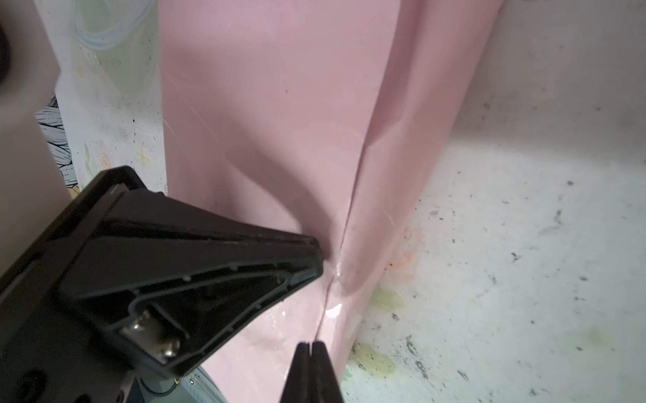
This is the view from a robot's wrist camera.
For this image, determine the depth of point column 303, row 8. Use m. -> Approximately 0.087 meters.
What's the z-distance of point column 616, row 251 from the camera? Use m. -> Approximately 0.121 meters.
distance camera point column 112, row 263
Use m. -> Approximately 0.080 meters.
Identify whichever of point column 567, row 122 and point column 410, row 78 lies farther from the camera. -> Point column 567, row 122.
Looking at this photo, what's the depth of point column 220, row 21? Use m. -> Approximately 0.103 meters.
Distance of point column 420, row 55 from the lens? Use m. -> Approximately 0.082 meters.
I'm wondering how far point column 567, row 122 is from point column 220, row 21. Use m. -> Approximately 0.152 meters.
